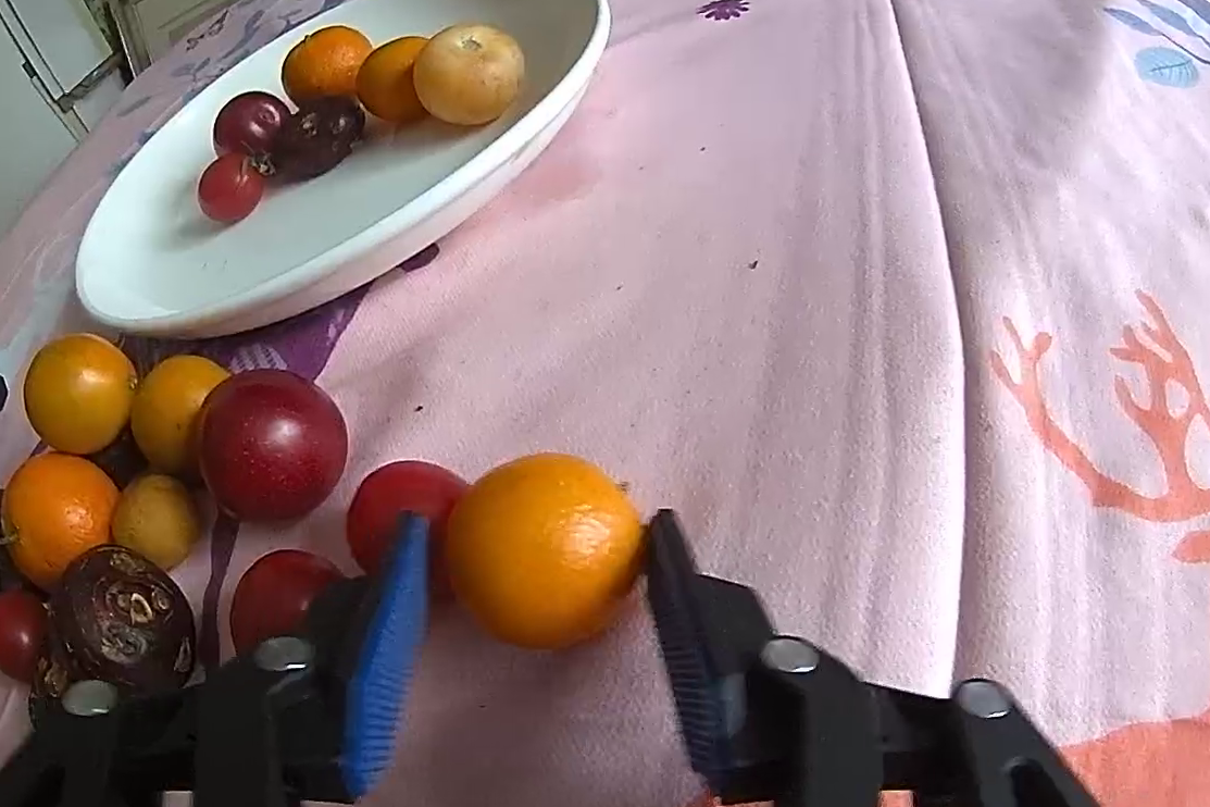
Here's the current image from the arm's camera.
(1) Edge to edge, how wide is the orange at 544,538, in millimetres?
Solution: About 35 mm.
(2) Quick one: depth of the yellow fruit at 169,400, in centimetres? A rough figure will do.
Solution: About 17 cm.
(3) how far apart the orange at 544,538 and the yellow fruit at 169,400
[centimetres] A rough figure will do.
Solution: About 12 cm.
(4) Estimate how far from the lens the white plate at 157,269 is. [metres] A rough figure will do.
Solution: About 0.26 m.
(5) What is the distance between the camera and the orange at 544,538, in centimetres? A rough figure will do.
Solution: About 11 cm.
